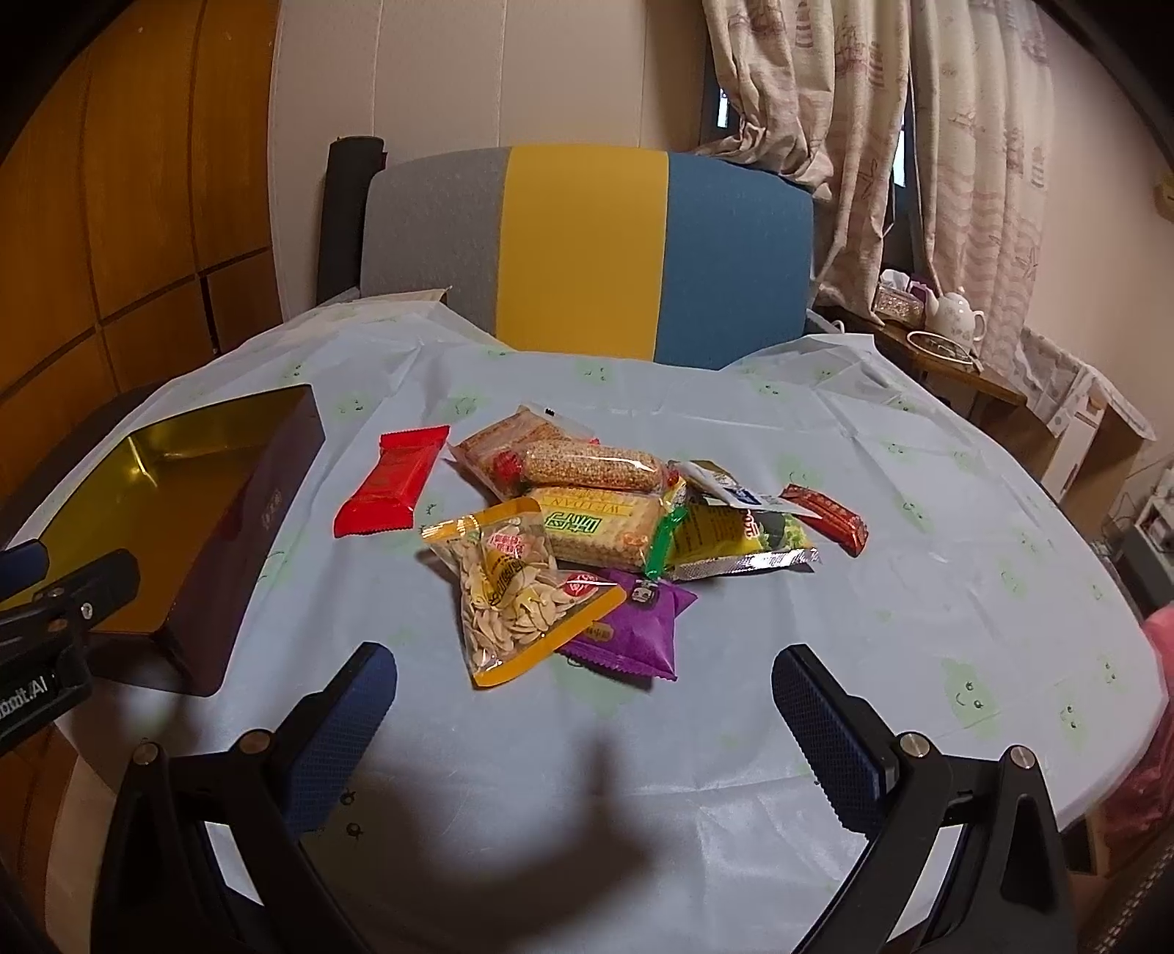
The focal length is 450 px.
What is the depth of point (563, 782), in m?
0.165
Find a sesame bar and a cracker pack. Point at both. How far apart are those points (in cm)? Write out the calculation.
Sesame bar: at (595, 468), depth ≈ 28.3 cm
Cracker pack: at (595, 529), depth ≈ 24.6 cm
Difference in the image plane ≈ 3.7 cm
Depth difference = 28.3 − 24.6 = 3.7 cm
Total distance = √(difference in the image plane² + depth difference²) = √(3.7² + 3.7²) = 5.2 cm
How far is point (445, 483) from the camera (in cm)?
31.6
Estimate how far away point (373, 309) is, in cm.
73.6
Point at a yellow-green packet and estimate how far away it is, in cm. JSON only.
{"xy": [734, 540], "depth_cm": 26.1}
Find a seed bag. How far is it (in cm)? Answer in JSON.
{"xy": [514, 595], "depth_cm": 21.3}
